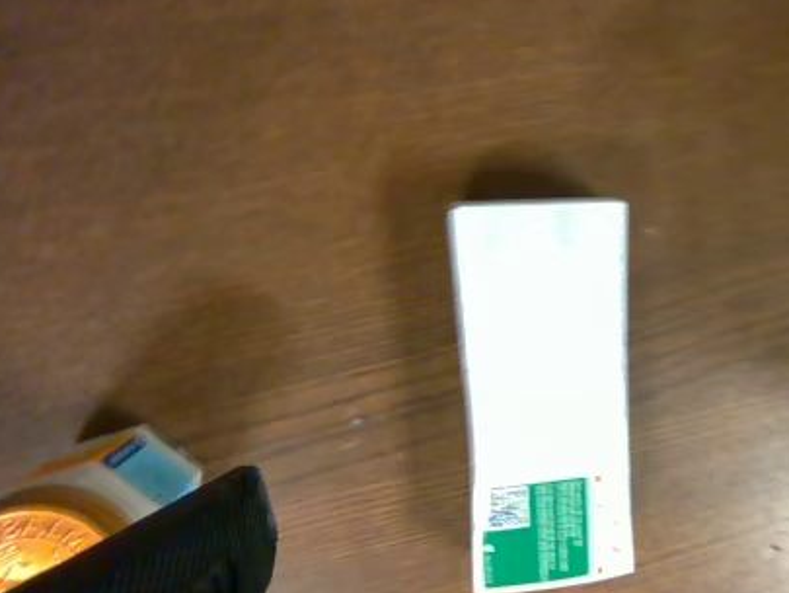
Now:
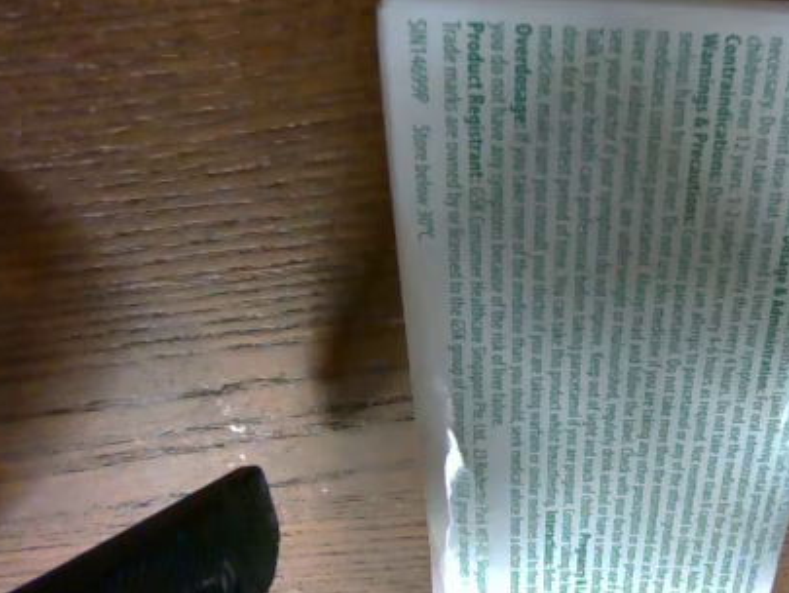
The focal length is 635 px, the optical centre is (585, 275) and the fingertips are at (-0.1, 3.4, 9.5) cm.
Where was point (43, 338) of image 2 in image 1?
[265, 378]
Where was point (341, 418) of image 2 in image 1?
[408, 410]
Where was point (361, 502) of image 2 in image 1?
[419, 463]
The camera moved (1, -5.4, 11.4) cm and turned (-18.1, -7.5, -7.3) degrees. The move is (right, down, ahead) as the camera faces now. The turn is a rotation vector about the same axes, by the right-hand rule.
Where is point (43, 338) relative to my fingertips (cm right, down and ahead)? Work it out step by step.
In image 1: (265, 378)
Lens distortion: small
With the camera's turn undone = (265, 378) rotated by (18.1, 7.5, 7.3) degrees = (364, 141)
Parallax in x = 364 - 43 = 321 px
Pixels from centre = 364 - 585 = -221 px
Depth = (focal length × move right - pixels from centre × move ahead) / parallax = (635 × 1 - (-221) × 11.4) / 321 = (635 - (-2519.4)) / 321 = 3154.4 / 321 = 9.8 cm
Right of the camera = (x - centre x) × depth / focal length = (43 - 585) × 9.8 / 635 = -8.4 cm
Down from the camera = (y - centre y) × depth / focal length = (338 - 275) × 9.8 / 635 = 1.0 cm
From the fingertips = (right, down, depth) - fingertips = (-8.4, 1.0, 9.8) - (-0.1, 3.4, 9.5) = (-8.3, -2.4, 0.3) cm
Would the fingertips close on that exact spot? no
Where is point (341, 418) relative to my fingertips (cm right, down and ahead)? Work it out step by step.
In image 1: (408, 410)
Lens distortion: small
With the camera's turn undone = (408, 410) rotated by (18.1, 7.5, 7.3) degrees = (494, 189)
Parallax in y = 189 - 418 = -229 px
Pixels from centre = 189 - 275 = -86 px
Depth = (focal length × move down - pixels from centre × move ahead) / parallax = (635 × (-5.4) - (-86) × 11.4) / (-229) = (-3429 - (-980.4)) / (-229) = -2448.6 / (-229) = 10.7 cm
Right of the camera = (x - centre x) × depth / focal length = (341 - 585) × 10.7 / 635 = -4.1 cm
Down from the camera = (y - centre y) × depth / focal length = (418 - 275) × 10.7 / 635 = 2.4 cm
From the fingertips = (right, down, depth) - fingertips = (-4.1, 2.4, 10.7) - (-0.1, 3.4, 9.5) = (-4.0, -1.0, 1.2) cm
Would the fingertips close on that exact spot? maybe
